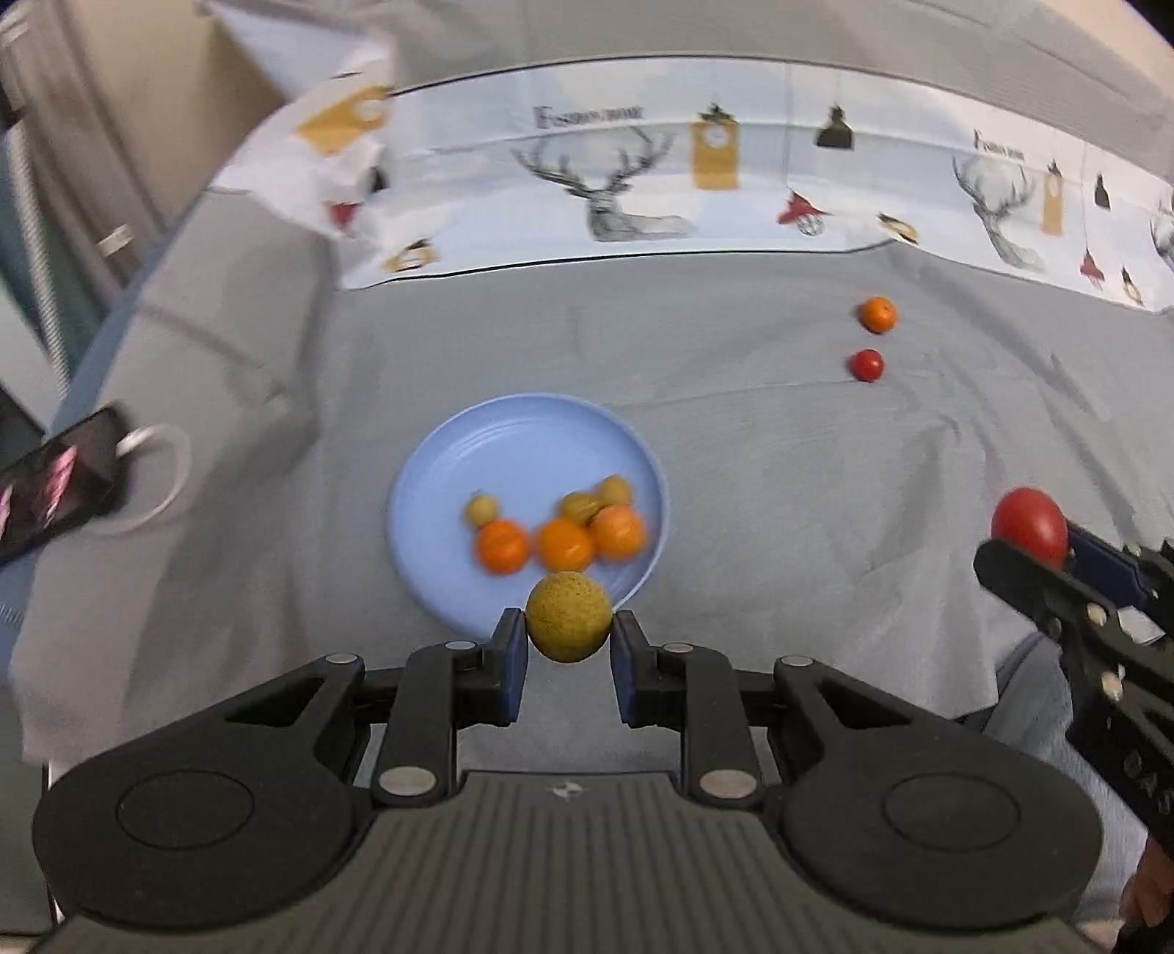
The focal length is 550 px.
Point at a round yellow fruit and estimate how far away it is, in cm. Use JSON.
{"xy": [569, 607], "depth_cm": 14.1}
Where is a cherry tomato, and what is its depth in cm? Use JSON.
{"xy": [1029, 518], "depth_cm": 13.5}
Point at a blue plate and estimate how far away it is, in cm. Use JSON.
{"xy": [523, 448], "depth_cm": 42.2}
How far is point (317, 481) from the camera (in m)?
0.42
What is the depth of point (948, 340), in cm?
47.6
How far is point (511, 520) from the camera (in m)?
0.37
